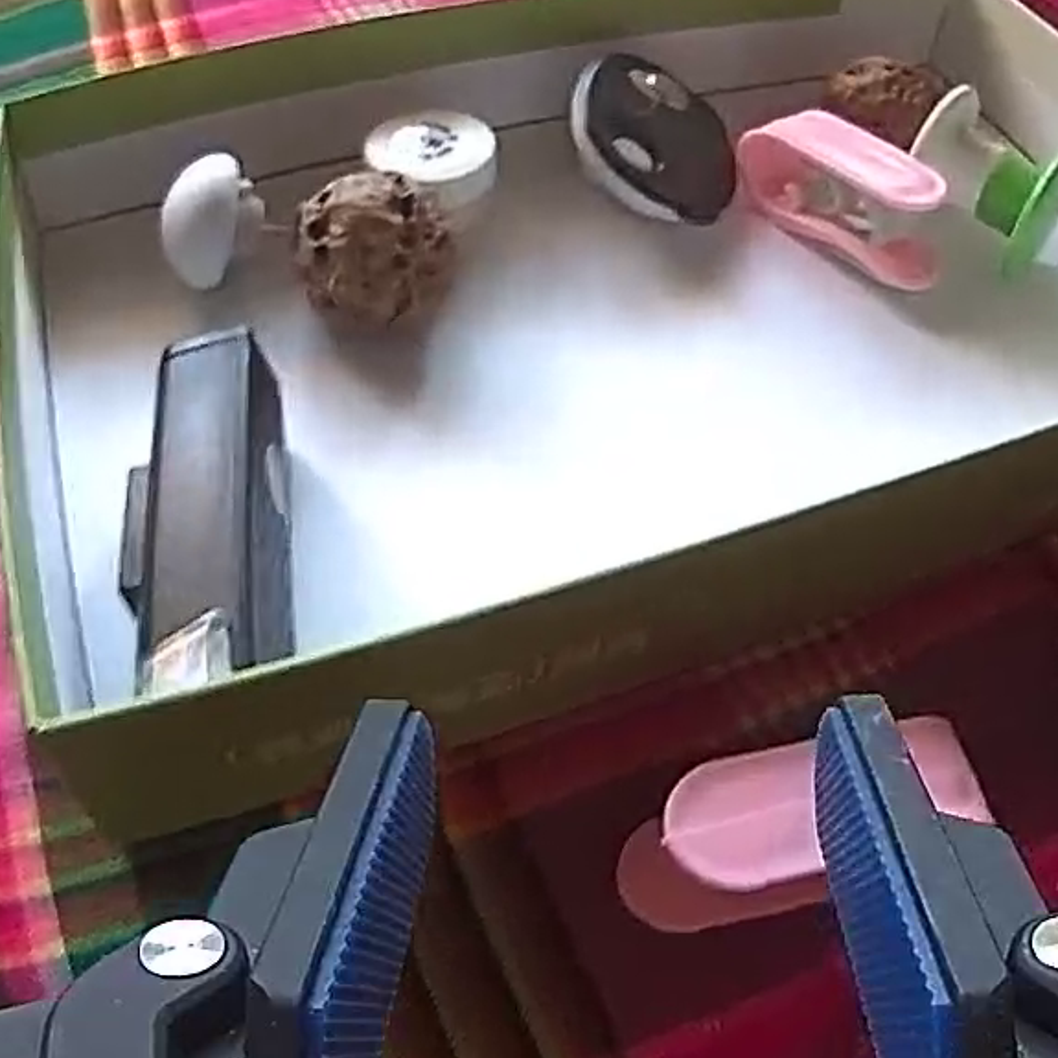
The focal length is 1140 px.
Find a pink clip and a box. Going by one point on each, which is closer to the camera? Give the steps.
Pink clip: pixel (839, 188), depth ≈ 23.0 cm
Box: pixel (644, 455), depth ≈ 20.0 cm
Comparison: 20.0 < 23.0
Answer: box
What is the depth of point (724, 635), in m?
0.17
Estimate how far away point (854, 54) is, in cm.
28.6
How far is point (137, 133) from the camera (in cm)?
21.9
